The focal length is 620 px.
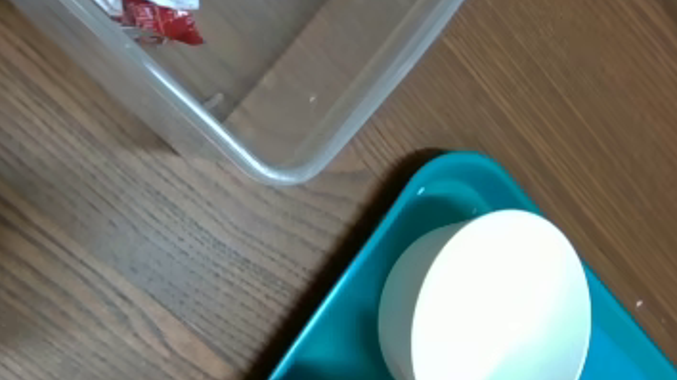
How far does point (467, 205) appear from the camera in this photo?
1.196ft

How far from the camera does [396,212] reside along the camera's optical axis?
0.323 m

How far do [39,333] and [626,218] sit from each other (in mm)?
379

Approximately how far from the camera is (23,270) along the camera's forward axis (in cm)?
24.3

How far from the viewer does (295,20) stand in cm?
30.9

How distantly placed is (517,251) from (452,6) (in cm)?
15.4

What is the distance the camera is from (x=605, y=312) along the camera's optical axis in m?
0.421

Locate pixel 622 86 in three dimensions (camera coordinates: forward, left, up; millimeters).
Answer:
(441, -189, 69)

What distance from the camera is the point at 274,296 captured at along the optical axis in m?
0.305

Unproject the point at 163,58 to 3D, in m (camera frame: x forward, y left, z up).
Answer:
(0.273, 0.079, 0.059)

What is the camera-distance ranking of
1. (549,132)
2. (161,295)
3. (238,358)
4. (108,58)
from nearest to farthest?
(108,58)
(161,295)
(238,358)
(549,132)

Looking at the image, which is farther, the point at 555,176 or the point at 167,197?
the point at 555,176

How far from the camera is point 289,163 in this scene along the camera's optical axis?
20.6cm

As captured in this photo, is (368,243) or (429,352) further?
(429,352)

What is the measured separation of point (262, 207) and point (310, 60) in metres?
0.078

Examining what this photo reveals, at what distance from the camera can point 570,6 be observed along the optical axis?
0.414 meters

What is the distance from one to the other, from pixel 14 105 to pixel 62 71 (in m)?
0.024

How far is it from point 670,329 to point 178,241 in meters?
0.376

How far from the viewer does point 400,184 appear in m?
0.344

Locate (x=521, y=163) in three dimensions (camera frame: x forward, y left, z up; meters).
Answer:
(0.393, -0.109, 0.016)

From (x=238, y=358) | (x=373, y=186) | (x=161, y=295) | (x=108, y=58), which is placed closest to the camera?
(x=108, y=58)

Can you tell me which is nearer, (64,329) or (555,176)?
(64,329)

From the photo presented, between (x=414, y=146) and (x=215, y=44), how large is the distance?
12.5cm
